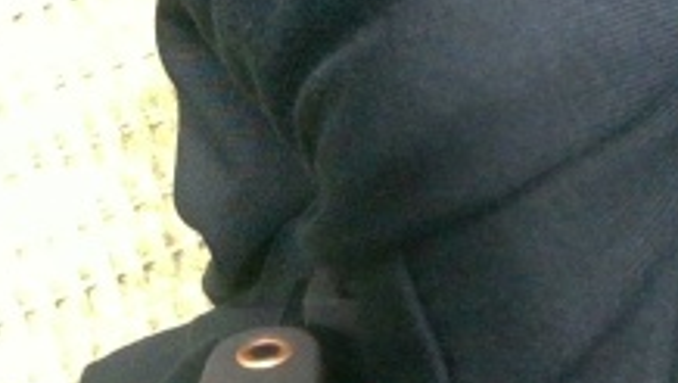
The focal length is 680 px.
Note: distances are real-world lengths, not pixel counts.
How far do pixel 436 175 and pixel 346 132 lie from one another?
1.0 cm

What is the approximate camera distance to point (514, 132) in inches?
2.54

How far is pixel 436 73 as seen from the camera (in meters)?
0.065

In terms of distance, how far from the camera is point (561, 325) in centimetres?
6.6

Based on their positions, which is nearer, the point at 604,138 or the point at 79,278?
the point at 604,138

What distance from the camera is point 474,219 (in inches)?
2.66

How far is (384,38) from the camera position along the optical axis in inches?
2.63

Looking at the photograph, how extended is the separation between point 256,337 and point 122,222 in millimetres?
186

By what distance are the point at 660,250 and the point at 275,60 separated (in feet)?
0.153

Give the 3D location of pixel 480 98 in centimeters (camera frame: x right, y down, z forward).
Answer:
(1.4, -0.9, 6.4)

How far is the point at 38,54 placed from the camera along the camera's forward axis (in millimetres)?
258

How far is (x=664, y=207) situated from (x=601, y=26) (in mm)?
20

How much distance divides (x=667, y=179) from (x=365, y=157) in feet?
0.105

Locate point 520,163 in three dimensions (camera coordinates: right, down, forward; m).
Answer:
(0.018, -0.003, 0.065)

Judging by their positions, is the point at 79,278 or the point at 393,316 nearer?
the point at 393,316

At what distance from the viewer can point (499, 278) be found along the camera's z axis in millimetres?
67

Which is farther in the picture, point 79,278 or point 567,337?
point 79,278

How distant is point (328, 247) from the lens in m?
0.077

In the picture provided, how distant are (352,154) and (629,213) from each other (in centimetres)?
2.9

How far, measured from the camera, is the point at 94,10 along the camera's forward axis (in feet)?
0.856

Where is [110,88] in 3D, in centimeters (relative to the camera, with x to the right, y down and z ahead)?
(-8.1, -3.7, 25.9)
